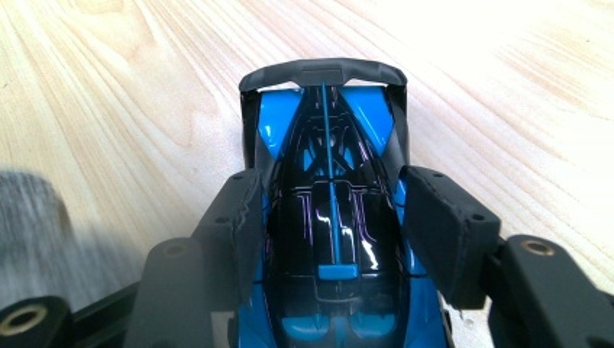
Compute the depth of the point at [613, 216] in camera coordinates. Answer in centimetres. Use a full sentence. Looking through the camera, the point at [613, 216] is about 13.0cm away.
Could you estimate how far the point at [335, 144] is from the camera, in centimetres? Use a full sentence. Relative to the camera, the point at [335, 144] sits at a depth of 11.3cm.
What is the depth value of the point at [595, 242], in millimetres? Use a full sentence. In camera coordinates, the point at [595, 242] has a depth of 125mm.
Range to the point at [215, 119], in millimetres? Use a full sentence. Measured from the camera, the point at [215, 119] is 163mm away.
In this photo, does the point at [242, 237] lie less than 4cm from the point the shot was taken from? No
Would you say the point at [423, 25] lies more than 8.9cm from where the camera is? Yes
